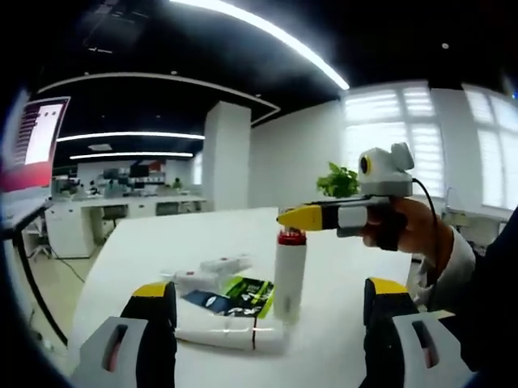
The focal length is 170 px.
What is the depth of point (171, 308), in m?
0.072
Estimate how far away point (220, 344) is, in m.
0.145
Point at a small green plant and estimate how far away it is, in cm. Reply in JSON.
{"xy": [341, 183], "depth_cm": 109.5}
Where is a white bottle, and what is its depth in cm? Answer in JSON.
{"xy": [290, 259], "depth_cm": 19.9}
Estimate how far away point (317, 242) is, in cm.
57.6
